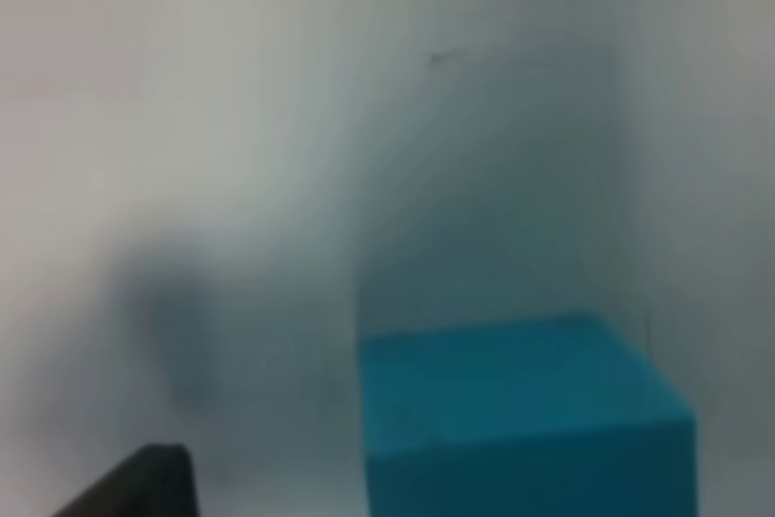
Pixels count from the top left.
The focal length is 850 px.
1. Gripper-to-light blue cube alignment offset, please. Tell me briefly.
That's 0.4 centimeters right and 1.6 centimeters up.
